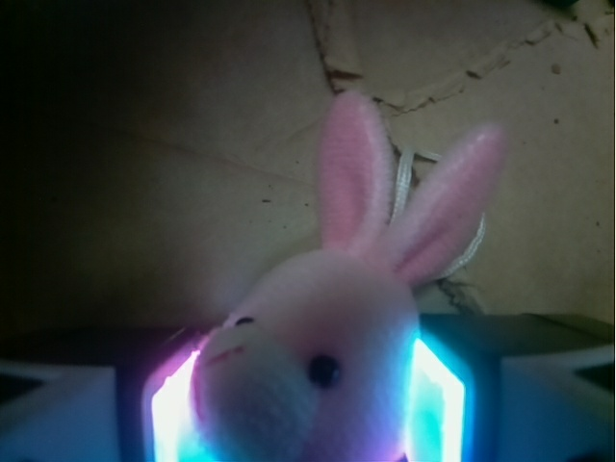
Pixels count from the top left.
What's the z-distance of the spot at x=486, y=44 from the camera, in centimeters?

8.6 cm

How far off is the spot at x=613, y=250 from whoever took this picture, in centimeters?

8.2 cm

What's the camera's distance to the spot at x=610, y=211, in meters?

0.083 m

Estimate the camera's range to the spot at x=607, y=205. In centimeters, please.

8.3 cm

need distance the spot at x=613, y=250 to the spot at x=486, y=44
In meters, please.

0.070 m

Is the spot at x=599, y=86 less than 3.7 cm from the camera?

No

